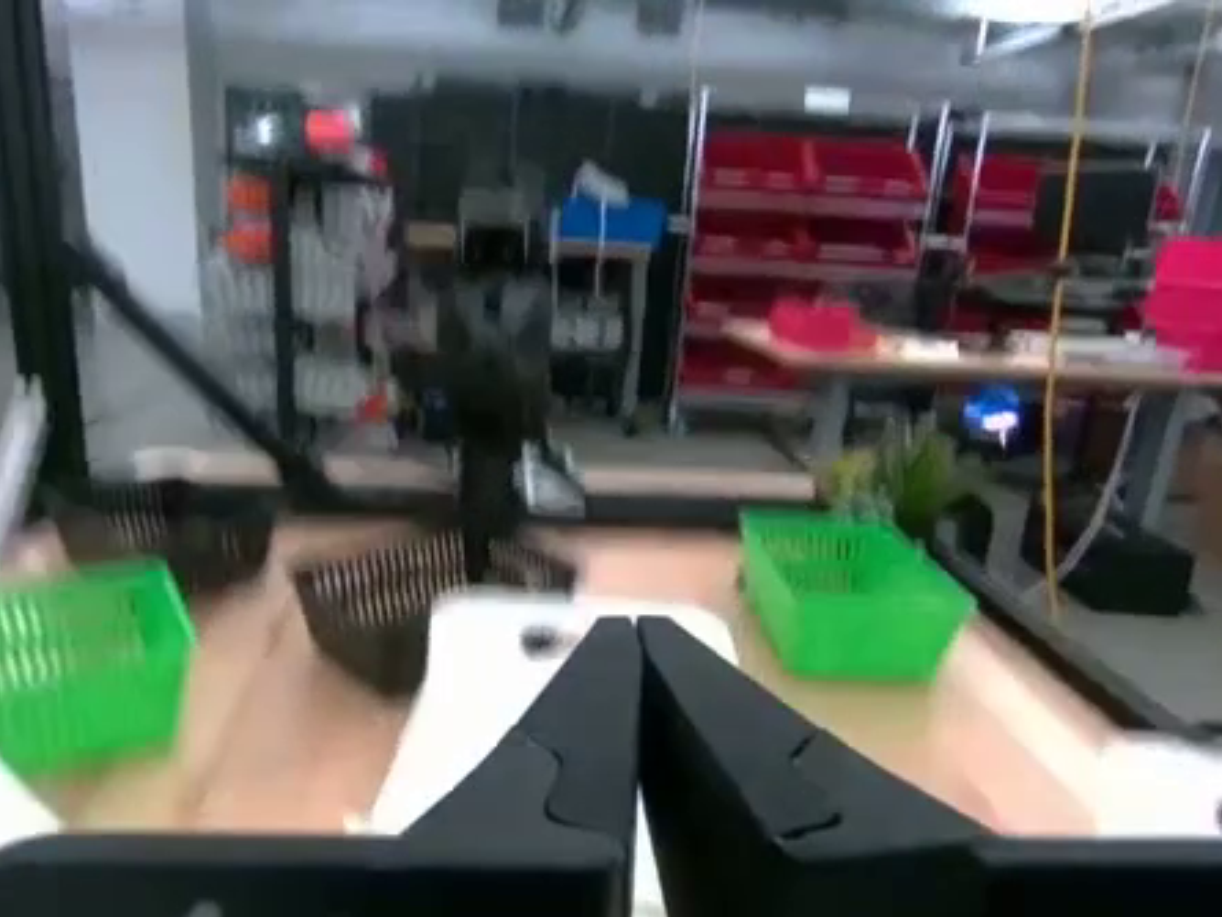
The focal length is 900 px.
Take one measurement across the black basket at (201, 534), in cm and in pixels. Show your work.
Actual size ≈ 15.2 cm
Edges: (53, 511), (265, 556)
Size in the image = √((265 − 53)² + (556 − 511)²) = 217 px
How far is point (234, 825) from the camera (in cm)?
38.2
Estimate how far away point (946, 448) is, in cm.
67.3
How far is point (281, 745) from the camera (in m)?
0.441
